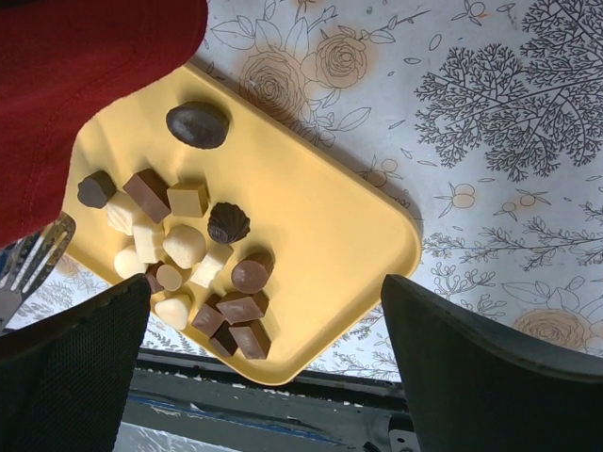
The picture puts the tray at (319, 226) at a depth of ten inches.
Looking through the camera, the surface at (154, 65) is about five inches away.
The distance from the camera to the surface at (577, 90) is seven inches.
